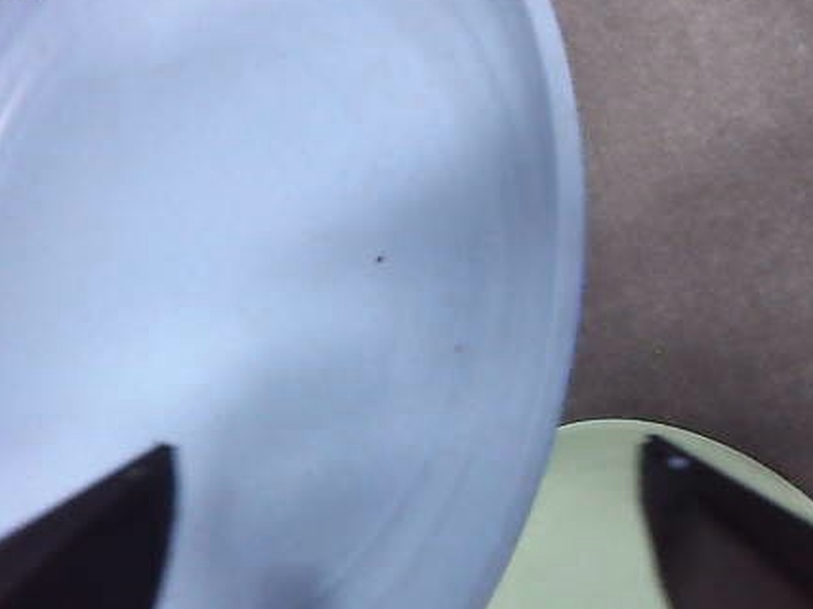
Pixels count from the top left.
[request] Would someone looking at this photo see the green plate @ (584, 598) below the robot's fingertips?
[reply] yes
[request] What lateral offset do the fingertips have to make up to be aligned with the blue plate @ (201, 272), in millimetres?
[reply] 40 mm to the left
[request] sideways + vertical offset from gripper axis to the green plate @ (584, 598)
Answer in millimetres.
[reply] 74 mm to the right / 174 mm down
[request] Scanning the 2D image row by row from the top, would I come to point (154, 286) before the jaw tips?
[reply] yes
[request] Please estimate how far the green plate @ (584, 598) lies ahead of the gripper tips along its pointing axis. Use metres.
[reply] 0.179 m
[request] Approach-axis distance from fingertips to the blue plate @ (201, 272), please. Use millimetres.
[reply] 45 mm
